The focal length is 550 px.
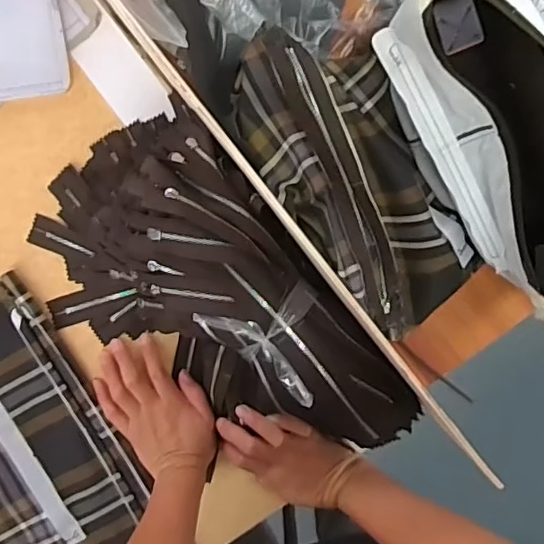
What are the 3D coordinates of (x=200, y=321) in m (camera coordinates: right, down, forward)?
(-0.063, 0.043, 0.478)

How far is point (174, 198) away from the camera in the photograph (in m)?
0.450

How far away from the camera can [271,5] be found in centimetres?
48.9

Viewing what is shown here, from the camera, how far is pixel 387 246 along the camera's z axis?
541 mm

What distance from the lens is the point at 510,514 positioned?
168.8 centimetres

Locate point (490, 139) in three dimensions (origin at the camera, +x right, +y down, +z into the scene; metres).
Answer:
(0.180, -0.112, 0.478)

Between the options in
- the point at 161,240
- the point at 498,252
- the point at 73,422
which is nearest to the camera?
the point at 161,240

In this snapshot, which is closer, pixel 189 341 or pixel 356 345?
pixel 356 345

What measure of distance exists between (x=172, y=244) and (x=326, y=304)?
145mm

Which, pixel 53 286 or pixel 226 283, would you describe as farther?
pixel 53 286

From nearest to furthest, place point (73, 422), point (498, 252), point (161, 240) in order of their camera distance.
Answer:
point (161, 240)
point (498, 252)
point (73, 422)

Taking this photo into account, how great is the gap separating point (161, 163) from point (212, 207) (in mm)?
60

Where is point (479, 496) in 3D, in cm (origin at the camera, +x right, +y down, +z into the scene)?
(60.0, 65.3, 173.3)

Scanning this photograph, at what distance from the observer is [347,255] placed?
1.750 ft

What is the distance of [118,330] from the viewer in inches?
22.32

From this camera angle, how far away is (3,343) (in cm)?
55.9

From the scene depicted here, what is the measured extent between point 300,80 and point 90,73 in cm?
21.8

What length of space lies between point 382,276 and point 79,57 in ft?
1.216

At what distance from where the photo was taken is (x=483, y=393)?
5.535 ft

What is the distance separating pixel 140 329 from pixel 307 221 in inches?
8.33

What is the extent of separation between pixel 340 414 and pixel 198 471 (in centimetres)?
15.9

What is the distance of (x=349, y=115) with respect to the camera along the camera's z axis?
0.482m

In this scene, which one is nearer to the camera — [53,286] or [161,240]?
[161,240]
